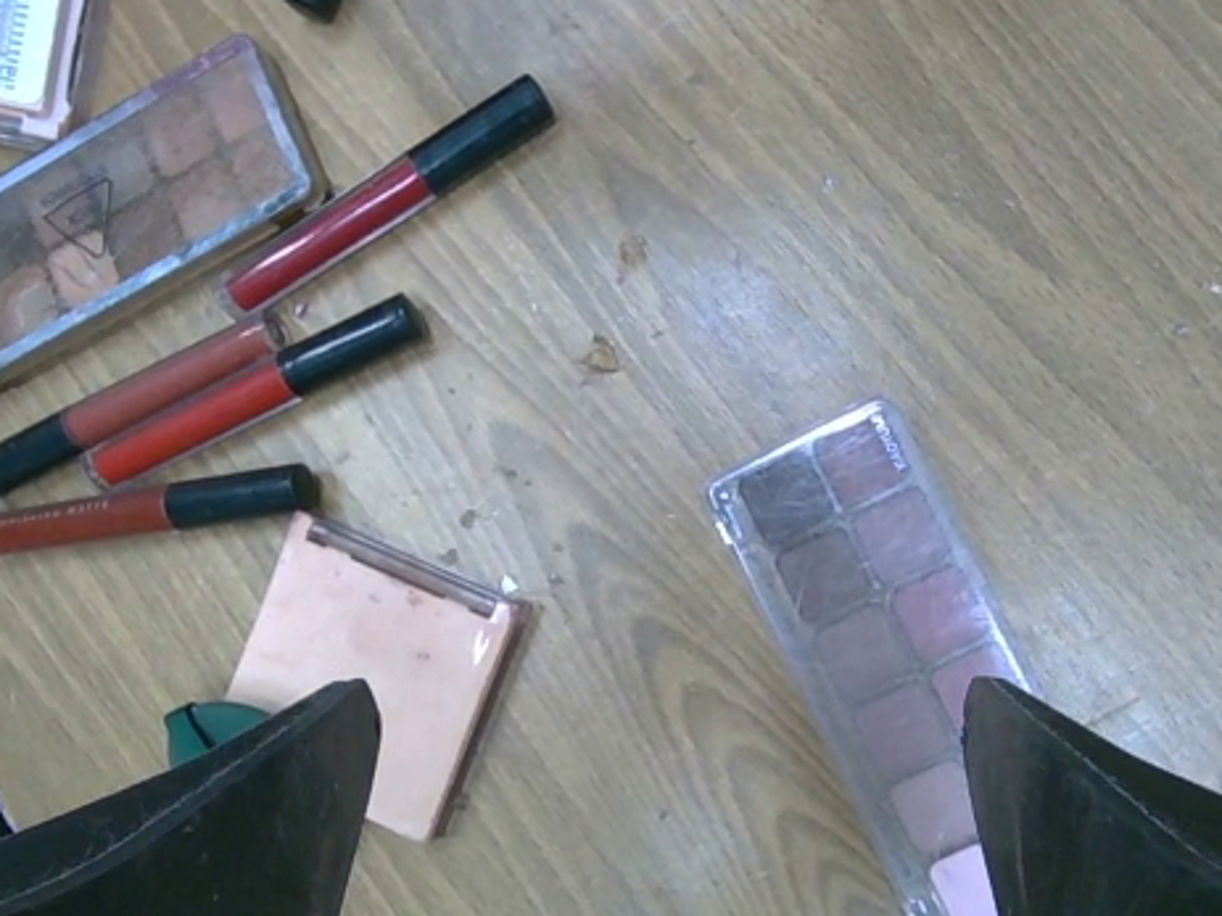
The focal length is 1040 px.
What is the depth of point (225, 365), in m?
0.28
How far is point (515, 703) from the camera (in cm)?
27.3
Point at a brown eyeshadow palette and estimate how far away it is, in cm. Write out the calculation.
Position in the image: (837, 523)
Edges: (821, 725), (1006, 636)
Span in the image = sqrt((1006 - 821)**2 + (725 - 636)**2) = 205 px
Actual span ~ 5.0 cm
Distance from the camera = focal length * actual span / span in the image = 1040 * 5.0 / 205 = 25.4 cm
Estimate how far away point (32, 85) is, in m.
0.28
